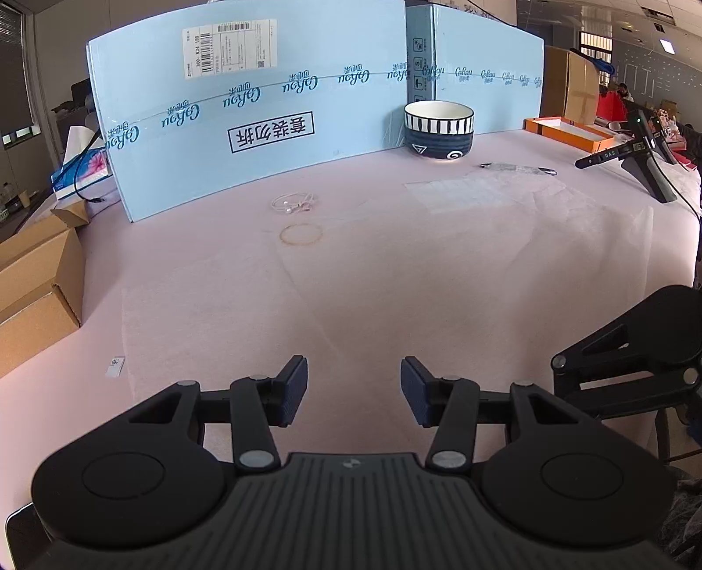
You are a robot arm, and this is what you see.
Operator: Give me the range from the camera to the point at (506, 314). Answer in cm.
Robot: 22.1
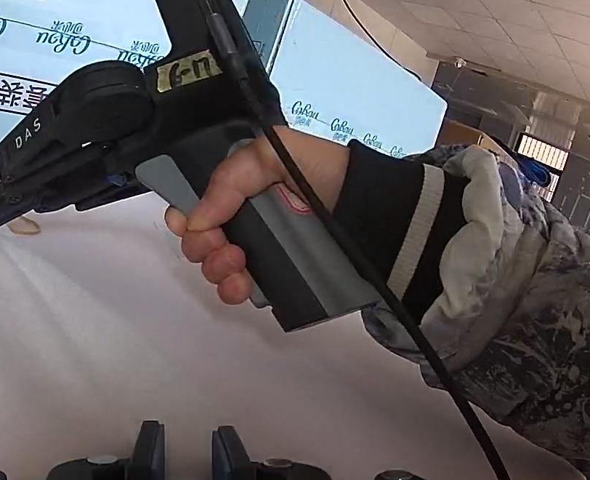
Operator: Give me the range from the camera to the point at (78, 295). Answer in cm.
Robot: 25.1
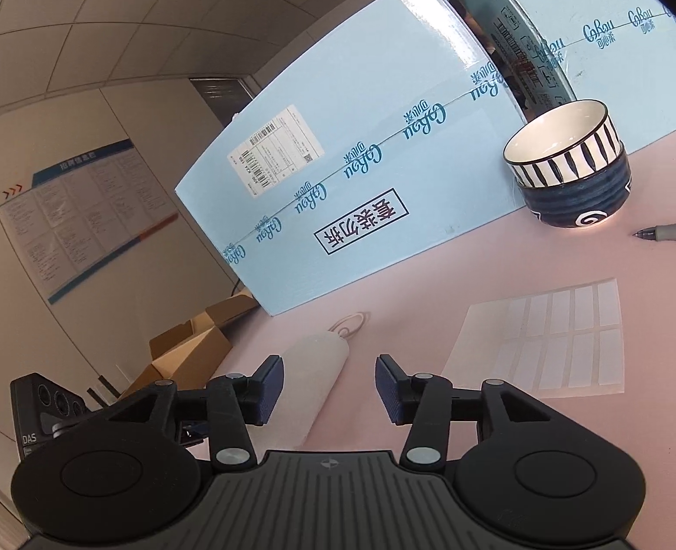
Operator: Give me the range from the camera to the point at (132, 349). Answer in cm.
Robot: 149.3
